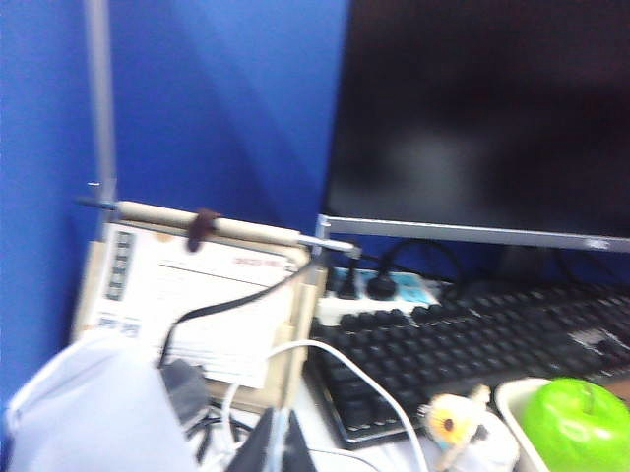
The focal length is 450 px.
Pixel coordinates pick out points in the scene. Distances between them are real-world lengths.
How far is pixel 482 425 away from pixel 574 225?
0.858 feet

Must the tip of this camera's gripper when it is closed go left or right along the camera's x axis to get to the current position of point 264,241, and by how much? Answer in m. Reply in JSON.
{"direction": "left", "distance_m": 0.041}

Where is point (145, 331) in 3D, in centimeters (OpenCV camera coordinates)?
(-15.1, 8.0, 37.9)

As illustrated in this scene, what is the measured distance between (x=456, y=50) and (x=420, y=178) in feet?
0.379

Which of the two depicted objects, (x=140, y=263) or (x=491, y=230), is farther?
(x=491, y=230)

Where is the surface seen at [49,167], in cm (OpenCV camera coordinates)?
(-21.8, -5.6, 35.8)

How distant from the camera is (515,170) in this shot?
17.54 inches

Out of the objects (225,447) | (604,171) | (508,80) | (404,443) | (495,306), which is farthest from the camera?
(495,306)

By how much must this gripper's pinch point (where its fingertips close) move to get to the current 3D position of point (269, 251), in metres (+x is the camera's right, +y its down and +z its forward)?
(-0.036, -0.026, 0.277)

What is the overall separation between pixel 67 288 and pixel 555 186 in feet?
1.581

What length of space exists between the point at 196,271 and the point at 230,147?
0.214 meters

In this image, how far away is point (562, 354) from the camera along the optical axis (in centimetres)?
45.9

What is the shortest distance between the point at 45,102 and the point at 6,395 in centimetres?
21.4

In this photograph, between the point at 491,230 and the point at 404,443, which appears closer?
the point at 404,443

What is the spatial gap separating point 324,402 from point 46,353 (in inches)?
9.23

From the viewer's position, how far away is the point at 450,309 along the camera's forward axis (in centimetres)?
49.6

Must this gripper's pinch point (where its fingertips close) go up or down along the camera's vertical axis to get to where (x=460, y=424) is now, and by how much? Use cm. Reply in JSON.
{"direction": "down", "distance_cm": 9.9}

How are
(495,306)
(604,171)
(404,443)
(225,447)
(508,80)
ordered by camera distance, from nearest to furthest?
(225,447) < (404,443) < (508,80) < (604,171) < (495,306)

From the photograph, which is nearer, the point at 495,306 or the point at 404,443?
the point at 404,443

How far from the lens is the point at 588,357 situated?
460 mm

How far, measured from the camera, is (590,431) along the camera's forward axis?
0.328 metres

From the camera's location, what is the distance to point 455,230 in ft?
1.505

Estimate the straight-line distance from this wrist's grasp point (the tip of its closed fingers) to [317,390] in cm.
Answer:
33.7

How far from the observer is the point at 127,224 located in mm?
386

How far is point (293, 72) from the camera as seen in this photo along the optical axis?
0.520 m

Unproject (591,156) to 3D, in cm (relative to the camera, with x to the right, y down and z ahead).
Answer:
(27.0, -8.1, 45.4)

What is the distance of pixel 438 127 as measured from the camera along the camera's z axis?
1.361 ft
